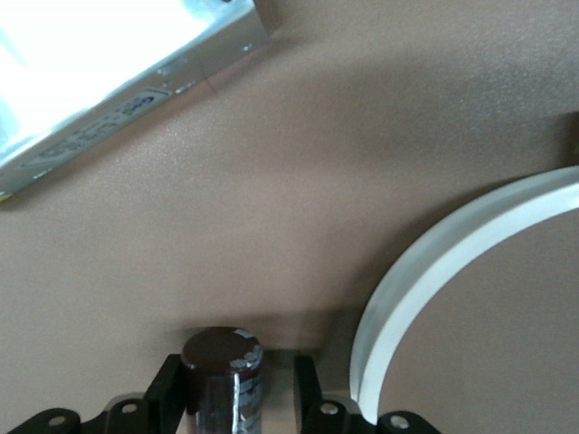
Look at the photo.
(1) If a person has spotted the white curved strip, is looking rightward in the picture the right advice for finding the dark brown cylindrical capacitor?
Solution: no
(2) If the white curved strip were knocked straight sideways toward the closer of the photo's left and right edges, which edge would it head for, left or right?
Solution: right
